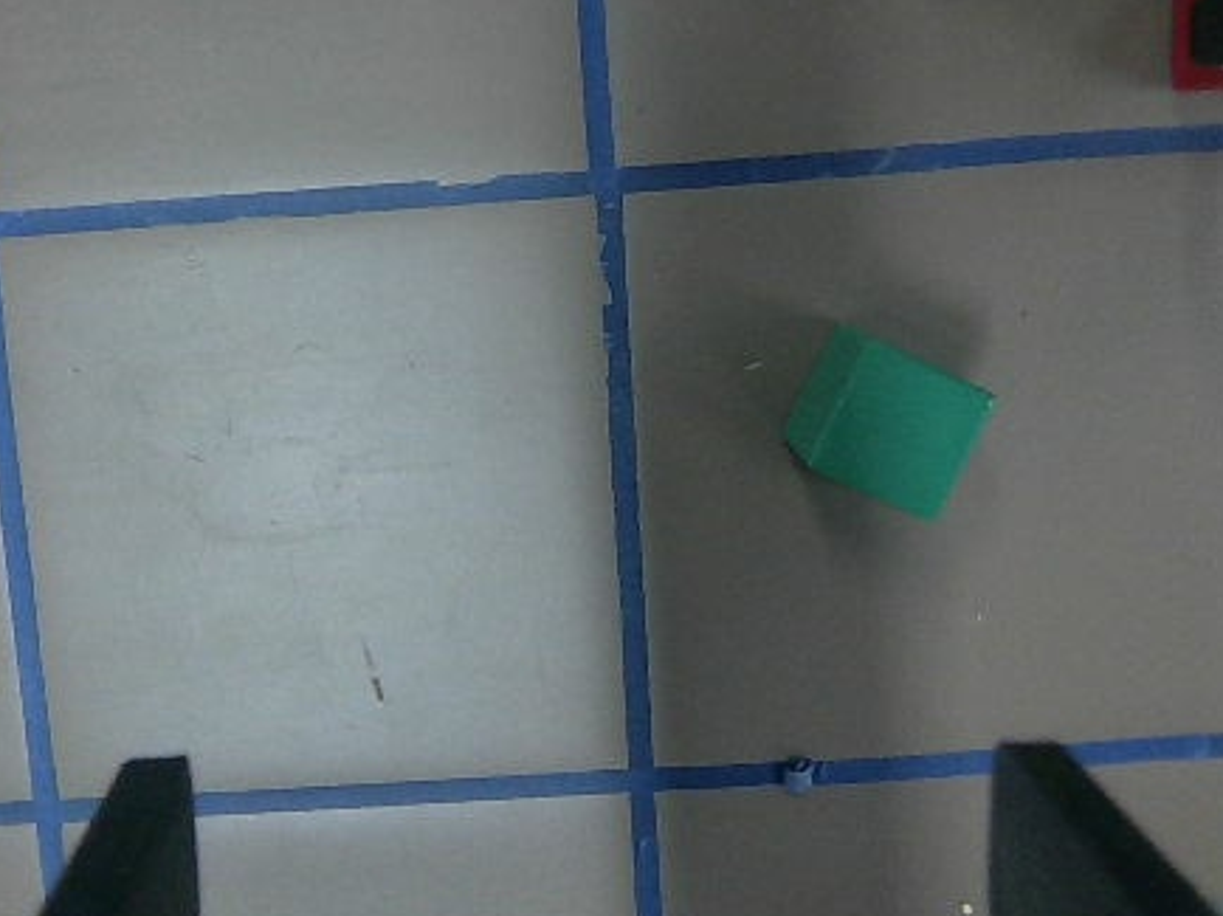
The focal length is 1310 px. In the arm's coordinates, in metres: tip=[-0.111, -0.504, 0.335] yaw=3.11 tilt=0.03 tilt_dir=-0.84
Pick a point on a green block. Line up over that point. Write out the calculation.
Green block: pixel (883, 424)
Spot straight below the gripper: (541, 379)
Error right in the image: about 0.116 m
Error up in the image: about -0.010 m
Image right, in the arm's axes = (cos(yaw), sin(yaw)) = (cos(3.11), sin(3.11)) = (-1.000, 0.032)
Image up, in the arm's axes = (-sin(yaw), cos(yaw)) = (-0.032, -1.000)
Move = error right * image right + error up * image up = 0.116 * (-1.000, 0.032) + (-0.010) * (-0.032, -1.000) = (-0.116, 0.014) m
Goal = tip + move = (-0.111, -0.504) + (-0.116, 0.014) = (-0.227, -0.490) m
Length of the move = sqrt((-0.116)^2 + 0.014^2) = 0.117 m
Lined up before the move (within 0.02 m)? 0.117 >= 0.02, so no
